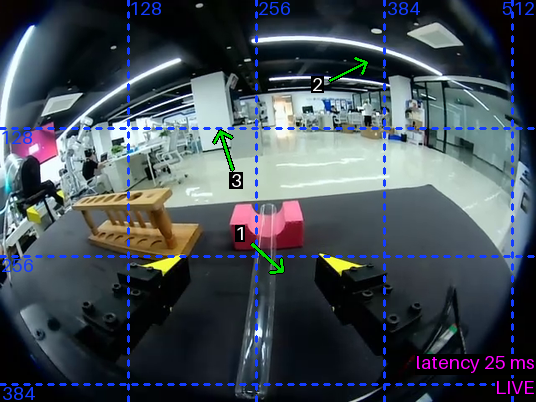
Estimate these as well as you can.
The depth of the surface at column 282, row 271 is 0.17 m.
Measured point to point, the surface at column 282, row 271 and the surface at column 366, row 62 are 5.92 m apart.
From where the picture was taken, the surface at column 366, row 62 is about 3.30 m away.
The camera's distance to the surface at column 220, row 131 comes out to 4.68 m.
